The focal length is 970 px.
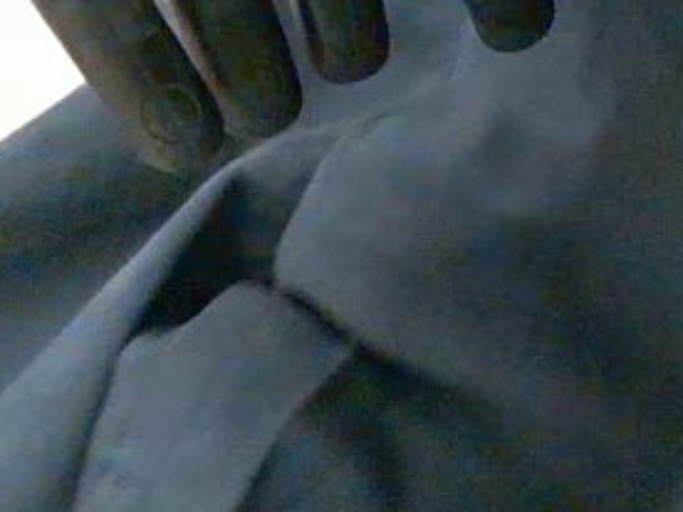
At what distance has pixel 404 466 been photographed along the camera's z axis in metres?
0.235

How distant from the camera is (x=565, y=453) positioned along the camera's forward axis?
228mm

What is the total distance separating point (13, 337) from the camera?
0.304m

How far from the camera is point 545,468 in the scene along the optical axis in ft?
0.744

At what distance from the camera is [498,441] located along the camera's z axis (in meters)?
0.231
